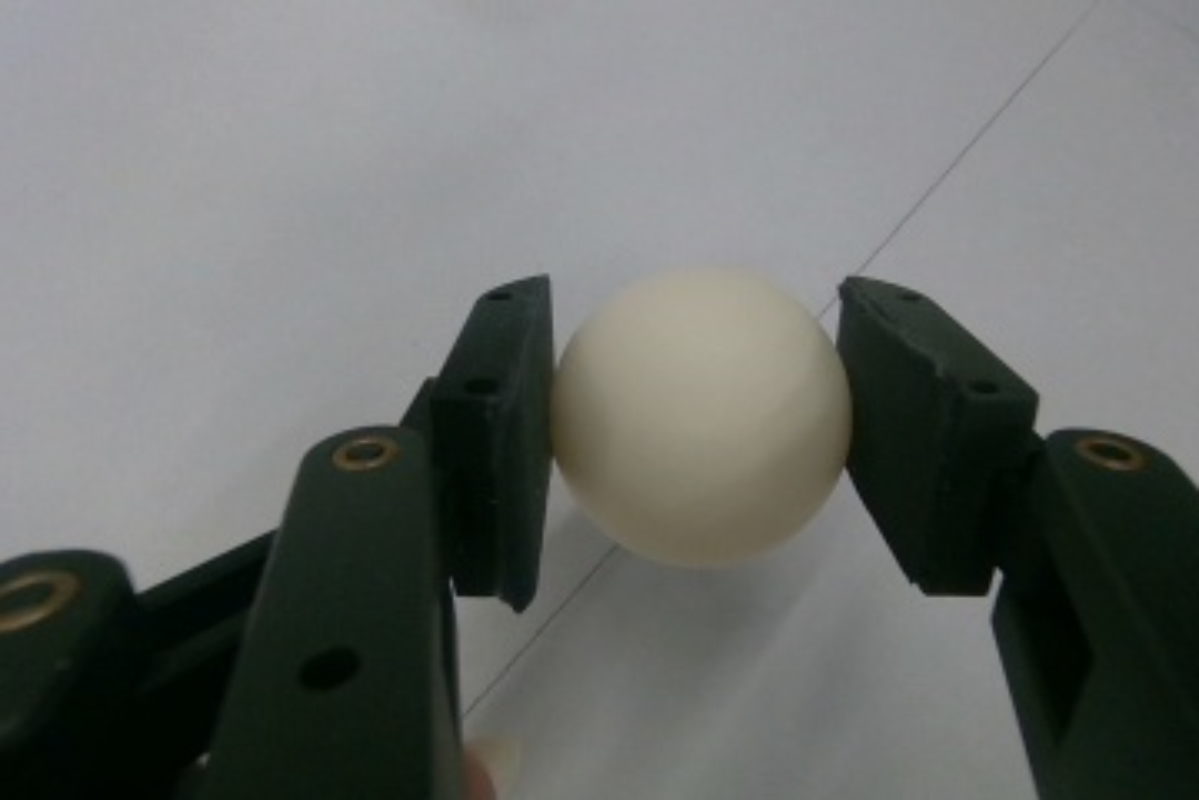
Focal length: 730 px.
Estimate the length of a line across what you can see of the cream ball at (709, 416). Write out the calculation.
True span ≈ 4.1 cm
Endpoints: (551, 416), (850, 416)
Span in pixels = 850 − 551 = 299 px
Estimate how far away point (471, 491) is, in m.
0.083
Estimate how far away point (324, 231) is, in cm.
14.7
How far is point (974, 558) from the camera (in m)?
0.086
